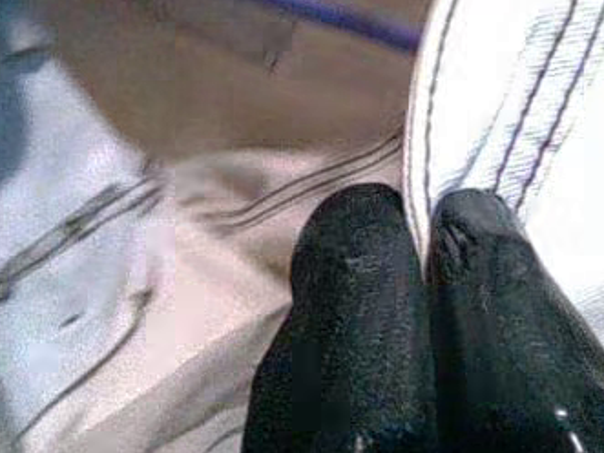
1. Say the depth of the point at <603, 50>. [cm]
11.7 cm
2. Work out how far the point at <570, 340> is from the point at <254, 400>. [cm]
2.9 cm
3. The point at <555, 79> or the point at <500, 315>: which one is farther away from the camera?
The point at <555, 79>
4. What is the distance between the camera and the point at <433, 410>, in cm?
6.6 cm
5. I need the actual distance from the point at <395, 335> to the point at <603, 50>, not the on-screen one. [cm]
7.5 cm
